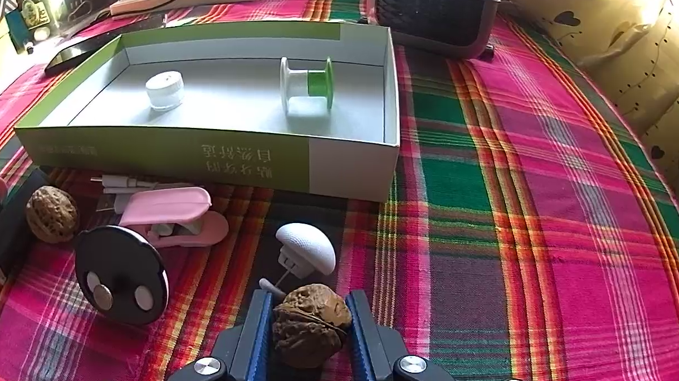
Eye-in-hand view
<question>If the walnut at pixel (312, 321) were shoved sideways into the black disc, which side of the walnut would take the hit, left or right, as the camera sees it? Format: JSON</question>
<answer>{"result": "left"}</answer>
<question>Moving sideways, through which edge could the black disc leave the frame after the shorter trip: right or left? Format: JSON</question>
<answer>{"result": "left"}</answer>
<question>If the walnut slides right in the image, does the sideways gap between it and the white cap at pixel (163, 88) get smaller? Format: JSON</question>
<answer>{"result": "no"}</answer>
<question>If a grayscale depth render shows close things white and distant things black, which would be whiter, the white cap at pixel (163, 88) or the walnut? Format: JSON</question>
<answer>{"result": "the walnut"}</answer>
